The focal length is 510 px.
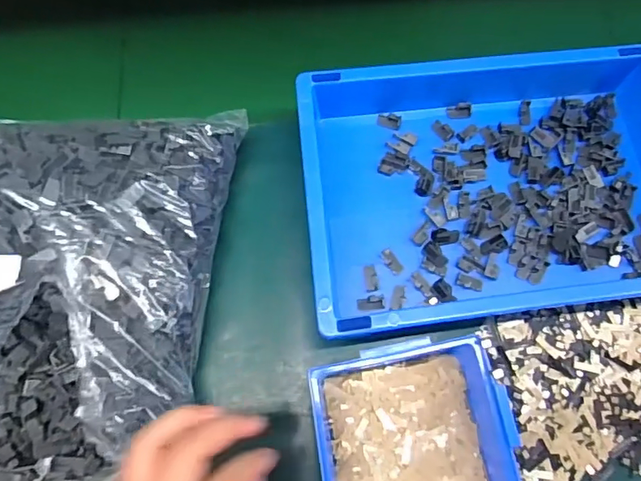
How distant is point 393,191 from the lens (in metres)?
0.427

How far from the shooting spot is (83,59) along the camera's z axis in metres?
0.658

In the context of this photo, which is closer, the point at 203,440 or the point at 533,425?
the point at 203,440

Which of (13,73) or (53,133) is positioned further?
(13,73)

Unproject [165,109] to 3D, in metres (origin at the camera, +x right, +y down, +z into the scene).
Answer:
(-0.195, -0.173, 0.673)

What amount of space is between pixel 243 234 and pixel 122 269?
119mm

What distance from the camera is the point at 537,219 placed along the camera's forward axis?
406 mm

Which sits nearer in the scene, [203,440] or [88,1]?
[203,440]

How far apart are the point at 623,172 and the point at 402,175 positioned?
193mm

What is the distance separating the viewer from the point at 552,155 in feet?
1.370

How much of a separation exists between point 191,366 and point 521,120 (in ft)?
1.118

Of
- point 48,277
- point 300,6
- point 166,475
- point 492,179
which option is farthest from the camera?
point 300,6

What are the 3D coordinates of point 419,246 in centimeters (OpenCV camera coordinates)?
(8.2, 0.3, 40.8)

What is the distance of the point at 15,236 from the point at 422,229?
28.5 centimetres

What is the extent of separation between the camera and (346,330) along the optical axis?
0.346 m

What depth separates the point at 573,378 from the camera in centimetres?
38.1

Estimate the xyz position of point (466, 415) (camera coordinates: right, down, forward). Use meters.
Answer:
(0.112, 0.130, 0.379)

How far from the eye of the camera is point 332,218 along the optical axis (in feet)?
1.409

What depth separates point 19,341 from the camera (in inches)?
14.81

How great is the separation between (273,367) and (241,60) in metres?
0.423

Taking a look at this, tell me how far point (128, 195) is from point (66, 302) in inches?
3.10

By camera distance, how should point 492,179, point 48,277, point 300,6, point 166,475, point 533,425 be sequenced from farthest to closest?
point 300,6, point 492,179, point 533,425, point 48,277, point 166,475

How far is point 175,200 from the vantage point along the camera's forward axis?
388mm
